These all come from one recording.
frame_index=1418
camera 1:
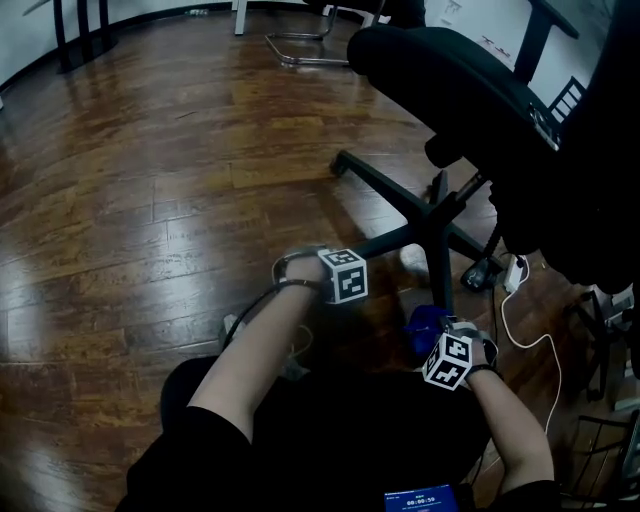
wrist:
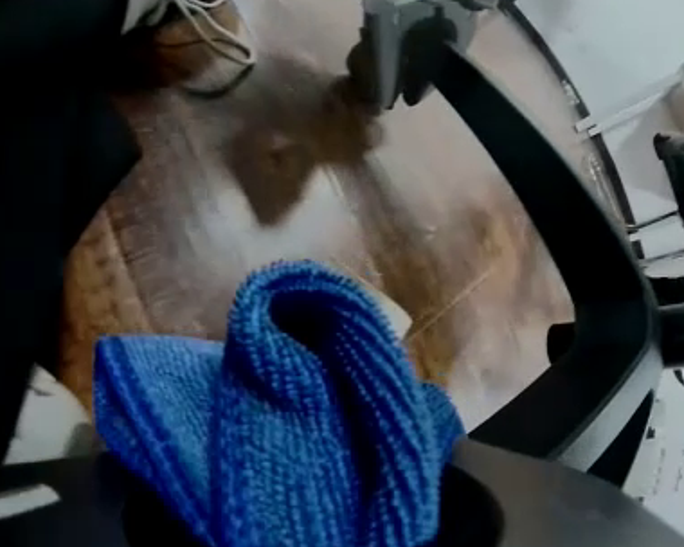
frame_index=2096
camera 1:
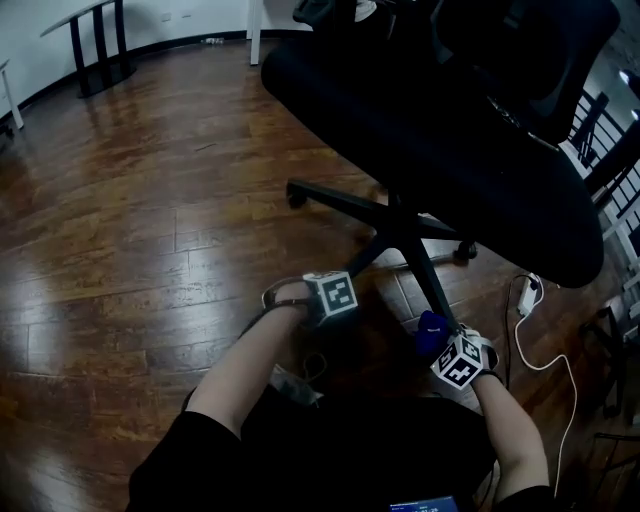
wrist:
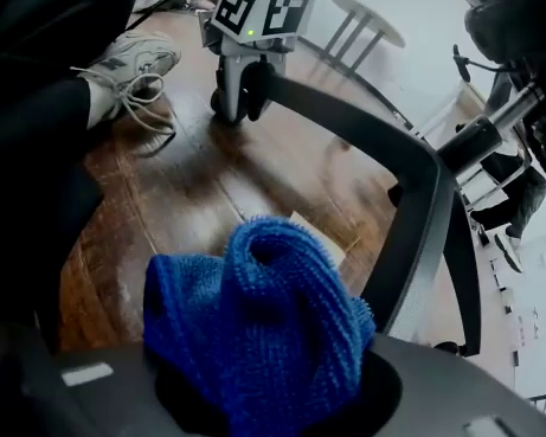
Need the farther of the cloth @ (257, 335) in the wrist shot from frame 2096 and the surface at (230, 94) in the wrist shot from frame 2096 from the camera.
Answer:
The surface at (230, 94) in the wrist shot from frame 2096.
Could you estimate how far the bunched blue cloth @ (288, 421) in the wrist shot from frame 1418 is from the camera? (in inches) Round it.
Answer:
3 inches.
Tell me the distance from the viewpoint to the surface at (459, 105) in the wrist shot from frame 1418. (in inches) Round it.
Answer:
7 inches.
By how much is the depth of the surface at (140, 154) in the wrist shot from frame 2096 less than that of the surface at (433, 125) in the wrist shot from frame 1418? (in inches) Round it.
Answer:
5 inches.
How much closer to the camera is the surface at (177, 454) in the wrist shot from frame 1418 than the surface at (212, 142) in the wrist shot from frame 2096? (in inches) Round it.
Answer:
8 inches.
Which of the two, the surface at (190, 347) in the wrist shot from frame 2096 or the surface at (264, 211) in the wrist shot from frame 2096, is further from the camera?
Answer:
The surface at (264, 211) in the wrist shot from frame 2096.
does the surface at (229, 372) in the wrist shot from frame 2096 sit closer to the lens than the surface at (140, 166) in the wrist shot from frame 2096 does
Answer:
Yep.
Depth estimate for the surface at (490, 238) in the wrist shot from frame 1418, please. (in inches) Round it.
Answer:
13 inches.
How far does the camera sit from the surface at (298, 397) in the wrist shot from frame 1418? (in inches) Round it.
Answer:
3 inches.
